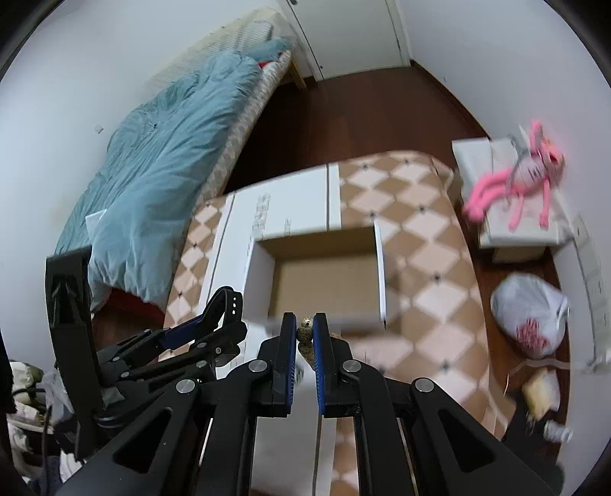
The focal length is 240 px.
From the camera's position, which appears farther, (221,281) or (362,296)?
(221,281)

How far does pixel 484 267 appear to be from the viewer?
24.62 inches

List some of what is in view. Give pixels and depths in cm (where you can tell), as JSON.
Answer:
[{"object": "pink plush toy", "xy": [511, 183]}, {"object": "wooden bead bracelet", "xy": [305, 340]}, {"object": "box", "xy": [382, 275], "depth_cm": 24.6}, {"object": "plastic bag", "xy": [530, 313]}]

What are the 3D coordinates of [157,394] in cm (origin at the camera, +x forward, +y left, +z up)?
(9.0, 7.6, -7.1)

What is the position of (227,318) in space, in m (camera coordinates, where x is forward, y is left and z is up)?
(0.185, 0.064, -0.049)

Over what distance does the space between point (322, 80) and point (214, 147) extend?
1.836 m

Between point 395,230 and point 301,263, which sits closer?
point 395,230

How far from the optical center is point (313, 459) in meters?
0.228

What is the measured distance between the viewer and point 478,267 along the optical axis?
636 millimetres

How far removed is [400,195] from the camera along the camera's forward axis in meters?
0.367

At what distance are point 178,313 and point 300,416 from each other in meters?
0.316

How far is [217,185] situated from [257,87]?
703 mm

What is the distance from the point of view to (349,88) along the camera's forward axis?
59.22 inches

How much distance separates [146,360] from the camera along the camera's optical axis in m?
0.156

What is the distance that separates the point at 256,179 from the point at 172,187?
829mm

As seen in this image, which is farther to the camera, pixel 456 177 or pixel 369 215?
pixel 456 177

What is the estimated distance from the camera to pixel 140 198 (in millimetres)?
444

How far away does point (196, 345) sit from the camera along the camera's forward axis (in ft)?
0.490
